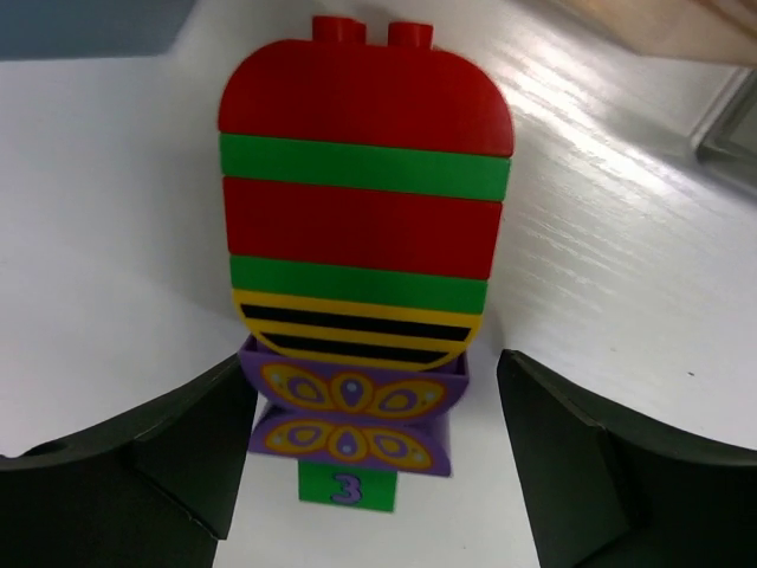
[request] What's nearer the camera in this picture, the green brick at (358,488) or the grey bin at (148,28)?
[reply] The grey bin.
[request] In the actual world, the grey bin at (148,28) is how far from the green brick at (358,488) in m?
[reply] 0.138 meters.
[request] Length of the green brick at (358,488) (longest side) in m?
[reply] 0.030 meters.
